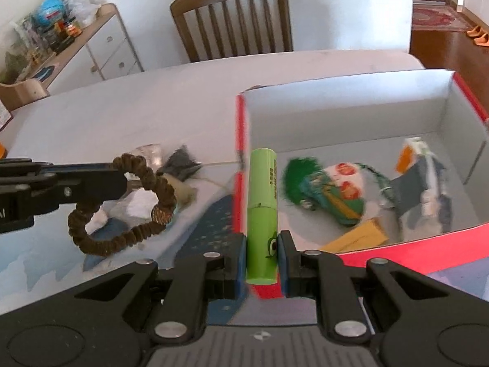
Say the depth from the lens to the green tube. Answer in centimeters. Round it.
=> Approximately 17 centimetres
